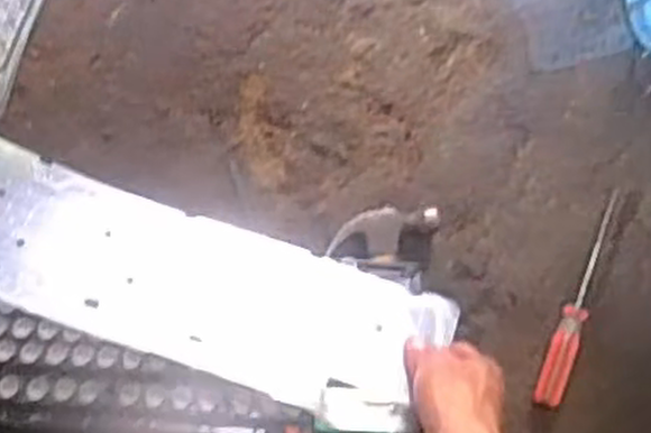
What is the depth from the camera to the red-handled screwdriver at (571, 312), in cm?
75.2
